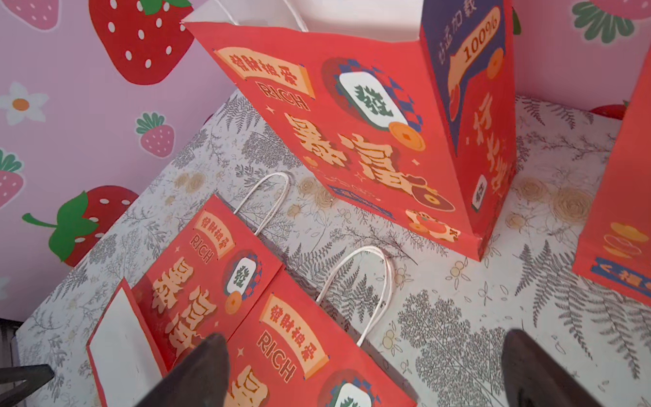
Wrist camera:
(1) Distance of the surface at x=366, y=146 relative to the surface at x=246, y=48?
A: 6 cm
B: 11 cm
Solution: B
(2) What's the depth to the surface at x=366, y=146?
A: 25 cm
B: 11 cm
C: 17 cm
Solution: A
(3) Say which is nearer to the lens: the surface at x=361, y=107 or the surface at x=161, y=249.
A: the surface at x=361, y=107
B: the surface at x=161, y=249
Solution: A
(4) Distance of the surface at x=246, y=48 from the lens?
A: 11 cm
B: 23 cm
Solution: B
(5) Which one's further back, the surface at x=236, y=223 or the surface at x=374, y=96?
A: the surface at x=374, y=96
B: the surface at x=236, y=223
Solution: B
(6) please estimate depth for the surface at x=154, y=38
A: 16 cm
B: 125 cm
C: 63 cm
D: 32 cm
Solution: C
